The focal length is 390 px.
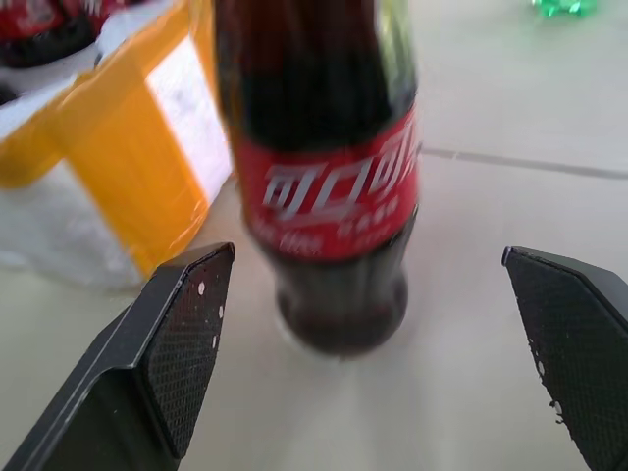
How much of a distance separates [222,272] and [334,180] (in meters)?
0.036

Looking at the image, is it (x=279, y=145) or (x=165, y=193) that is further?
(x=165, y=193)

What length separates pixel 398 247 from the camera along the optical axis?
113 mm

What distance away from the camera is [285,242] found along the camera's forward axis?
10.0 centimetres

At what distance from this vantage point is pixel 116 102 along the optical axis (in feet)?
0.466

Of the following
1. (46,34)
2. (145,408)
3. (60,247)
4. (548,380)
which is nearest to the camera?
(145,408)

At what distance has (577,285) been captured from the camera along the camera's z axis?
0.072 m

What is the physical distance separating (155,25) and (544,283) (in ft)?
0.538

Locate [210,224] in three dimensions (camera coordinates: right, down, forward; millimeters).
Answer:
(-57, -7, 224)

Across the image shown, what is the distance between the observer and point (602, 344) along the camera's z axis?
0.213ft

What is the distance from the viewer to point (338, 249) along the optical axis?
0.098m

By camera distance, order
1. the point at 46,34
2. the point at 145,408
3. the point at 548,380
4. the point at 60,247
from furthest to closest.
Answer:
the point at 46,34 > the point at 60,247 > the point at 548,380 > the point at 145,408

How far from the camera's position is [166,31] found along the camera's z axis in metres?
0.159

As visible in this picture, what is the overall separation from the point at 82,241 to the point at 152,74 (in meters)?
0.073

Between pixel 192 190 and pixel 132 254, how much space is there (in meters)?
0.047

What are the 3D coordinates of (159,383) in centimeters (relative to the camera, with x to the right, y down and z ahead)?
(-2.4, 2.3, 6.1)

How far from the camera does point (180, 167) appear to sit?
0.187 meters

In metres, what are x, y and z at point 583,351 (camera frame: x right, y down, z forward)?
(0.050, 0.021, 0.070)

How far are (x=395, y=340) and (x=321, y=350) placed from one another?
3.6cm

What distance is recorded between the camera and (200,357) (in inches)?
3.02

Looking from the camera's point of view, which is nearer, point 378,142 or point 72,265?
point 378,142

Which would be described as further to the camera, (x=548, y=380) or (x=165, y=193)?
(x=165, y=193)

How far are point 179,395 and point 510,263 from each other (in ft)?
0.279
